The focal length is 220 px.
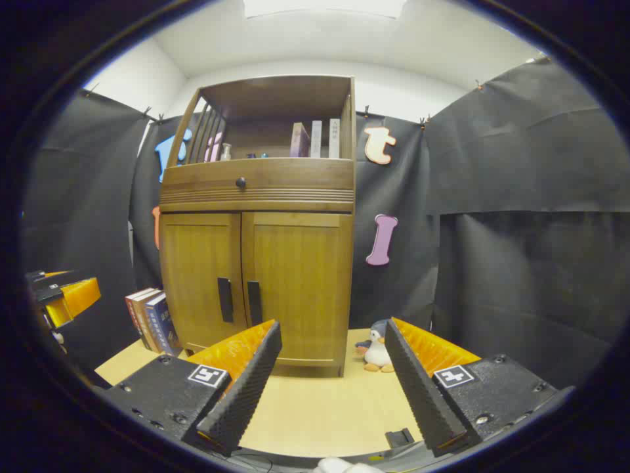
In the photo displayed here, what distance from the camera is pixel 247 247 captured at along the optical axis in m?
0.51

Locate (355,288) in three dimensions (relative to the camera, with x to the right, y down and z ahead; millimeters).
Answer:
(212, 312, 1070)

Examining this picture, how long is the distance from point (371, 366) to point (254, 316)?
45.4 centimetres

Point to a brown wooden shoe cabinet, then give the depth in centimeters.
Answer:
(256,249), 50.8 centimeters

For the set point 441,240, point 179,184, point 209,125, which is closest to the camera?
point 179,184

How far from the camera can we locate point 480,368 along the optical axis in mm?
53

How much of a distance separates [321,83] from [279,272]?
770 mm

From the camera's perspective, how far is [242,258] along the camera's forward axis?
510 mm

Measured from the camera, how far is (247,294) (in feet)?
1.69

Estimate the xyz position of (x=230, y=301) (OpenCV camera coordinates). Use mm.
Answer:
(-222, 187, 489)

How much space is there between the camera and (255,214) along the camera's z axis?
502 millimetres

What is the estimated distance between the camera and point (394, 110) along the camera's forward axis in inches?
42.98

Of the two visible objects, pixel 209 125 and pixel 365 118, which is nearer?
pixel 209 125

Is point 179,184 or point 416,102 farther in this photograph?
point 416,102

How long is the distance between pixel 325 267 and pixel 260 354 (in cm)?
41.3

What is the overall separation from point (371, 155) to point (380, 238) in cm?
53.8

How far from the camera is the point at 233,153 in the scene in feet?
2.82

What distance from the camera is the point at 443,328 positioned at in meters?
0.87
